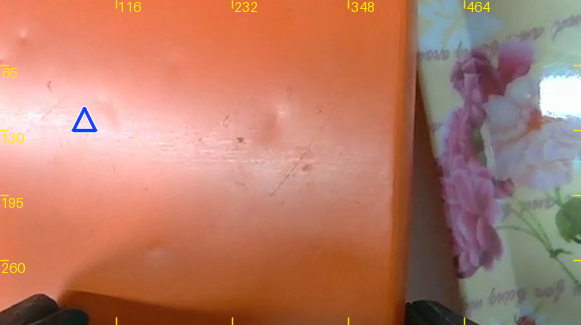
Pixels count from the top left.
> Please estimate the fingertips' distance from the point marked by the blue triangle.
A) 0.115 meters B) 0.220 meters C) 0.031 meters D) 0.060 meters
D
